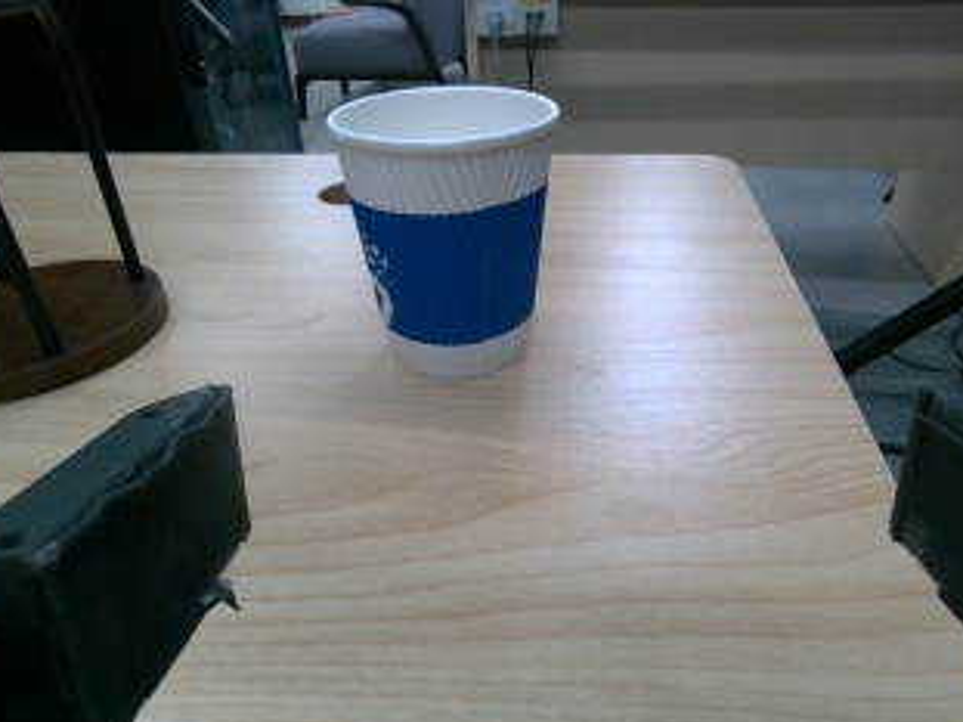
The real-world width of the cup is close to 65 millimetres.
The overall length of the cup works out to 111 millimetres.
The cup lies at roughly 217 millimetres from the camera.
